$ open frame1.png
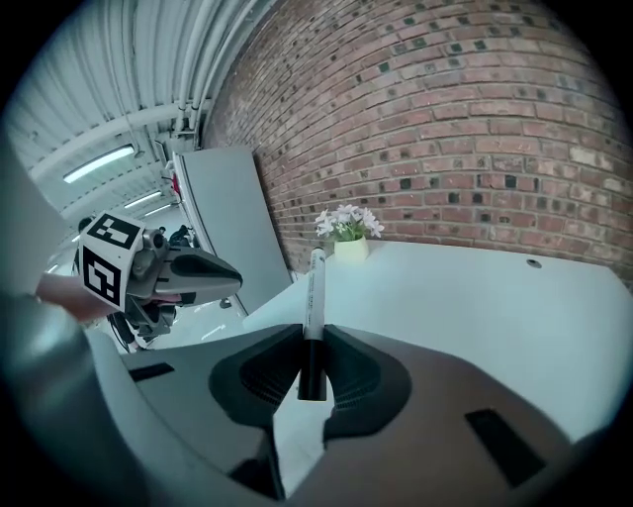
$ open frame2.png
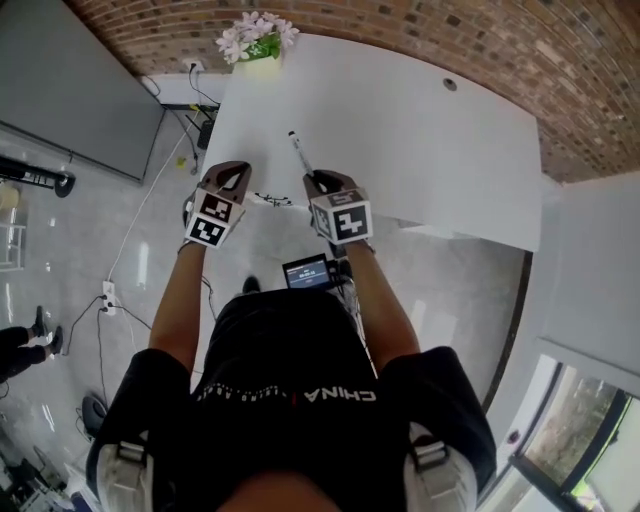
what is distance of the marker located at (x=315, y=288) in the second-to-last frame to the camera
12.7 cm from the camera.
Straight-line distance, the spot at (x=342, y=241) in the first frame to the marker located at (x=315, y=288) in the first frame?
Best guess: 42.4 cm.
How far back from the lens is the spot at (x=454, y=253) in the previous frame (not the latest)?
41.7 cm.
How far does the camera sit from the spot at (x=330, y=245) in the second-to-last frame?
Estimated at 95.0 cm.
